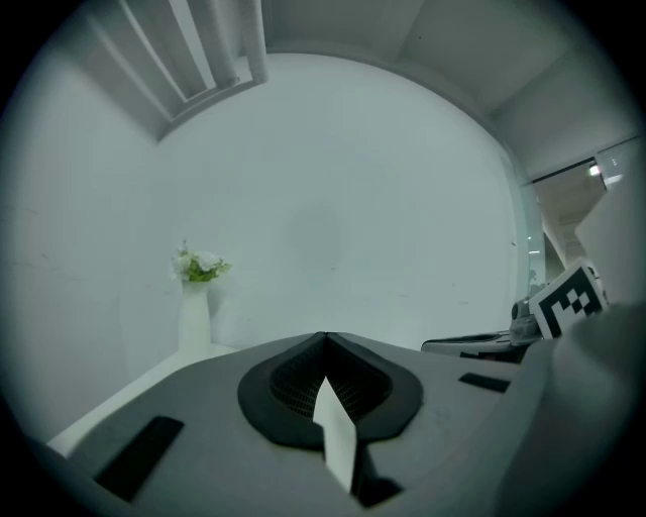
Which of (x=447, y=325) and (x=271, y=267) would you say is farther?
(x=447, y=325)

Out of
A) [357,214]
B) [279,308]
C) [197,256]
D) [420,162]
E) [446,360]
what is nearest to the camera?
[446,360]

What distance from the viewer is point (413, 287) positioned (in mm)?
529

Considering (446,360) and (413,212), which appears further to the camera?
(413,212)

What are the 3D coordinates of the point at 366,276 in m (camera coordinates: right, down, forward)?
(0.149, 0.065, 0.512)

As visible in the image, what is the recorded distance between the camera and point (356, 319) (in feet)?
1.622

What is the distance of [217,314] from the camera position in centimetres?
44.1

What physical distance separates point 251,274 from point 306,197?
0.319 m

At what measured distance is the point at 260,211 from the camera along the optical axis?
19.18 inches

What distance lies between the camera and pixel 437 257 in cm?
55.1

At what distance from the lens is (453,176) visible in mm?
597

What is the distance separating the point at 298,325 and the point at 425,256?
54.4 centimetres

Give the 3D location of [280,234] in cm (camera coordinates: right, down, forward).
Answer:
(-14.4, -7.5, 48.9)

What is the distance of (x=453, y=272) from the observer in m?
0.558

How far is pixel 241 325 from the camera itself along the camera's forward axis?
17.65 inches

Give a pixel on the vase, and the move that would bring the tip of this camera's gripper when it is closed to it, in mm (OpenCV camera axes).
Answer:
(196, 314), offset (-329, 91, 195)

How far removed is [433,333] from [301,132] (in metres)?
1.010

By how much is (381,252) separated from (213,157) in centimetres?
77.2
